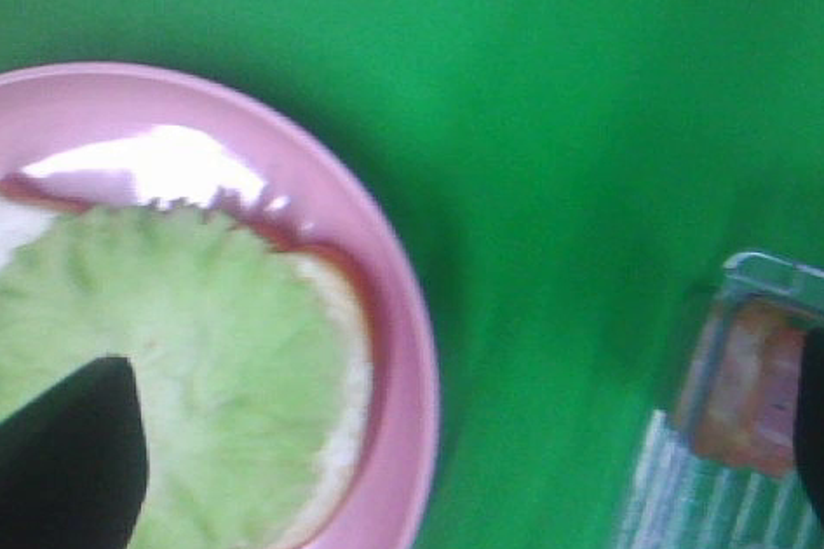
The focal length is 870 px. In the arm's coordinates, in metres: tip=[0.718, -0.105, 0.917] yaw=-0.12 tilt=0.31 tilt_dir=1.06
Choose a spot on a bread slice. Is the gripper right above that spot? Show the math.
Bread slice: pixel (2, 216)
Going straight down, the gripper lands at: (389, 244)
Error right in the image ≈ -0.114 m
Error up in the image ≈ 0.007 m
Image right, in the arm's axes = (cos(yaw), sin(yaw)) = (cos(-0.12), sin(-0.12)) = (0.993, -0.120)
Image up, in the arm's axes = (-sin(yaw), cos(yaw)) = (0.120, 0.993)
Move = error right × image right + error up × image up = -0.114 × (0.993, -0.120) + 0.007 × (0.120, 0.993) = (-0.112, 0.021) m
New position = tip + move = (0.718, -0.105) + (-0.112, 0.021) = (0.606, -0.084) m
Distance to move = √((-0.112)² + 0.021²) = 0.114 m
Lined up (within 0.02 m)? 0.114 ≥ 0.02, so no
